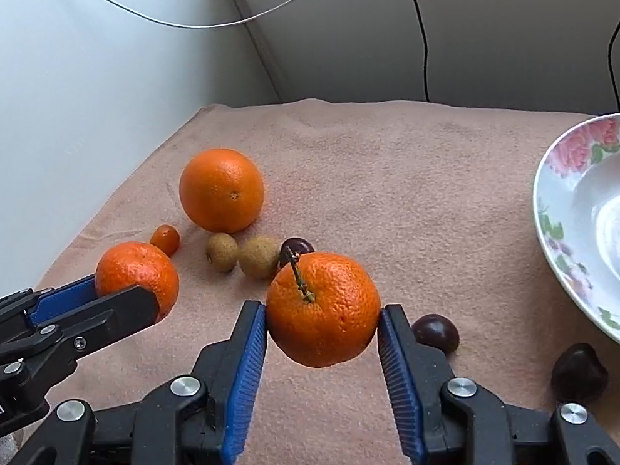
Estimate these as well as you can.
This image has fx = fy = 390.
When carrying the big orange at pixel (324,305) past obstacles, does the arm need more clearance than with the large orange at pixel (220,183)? no
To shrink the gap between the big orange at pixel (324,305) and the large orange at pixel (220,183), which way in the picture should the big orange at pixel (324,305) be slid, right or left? left
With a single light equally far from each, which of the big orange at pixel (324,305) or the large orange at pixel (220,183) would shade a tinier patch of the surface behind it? the big orange
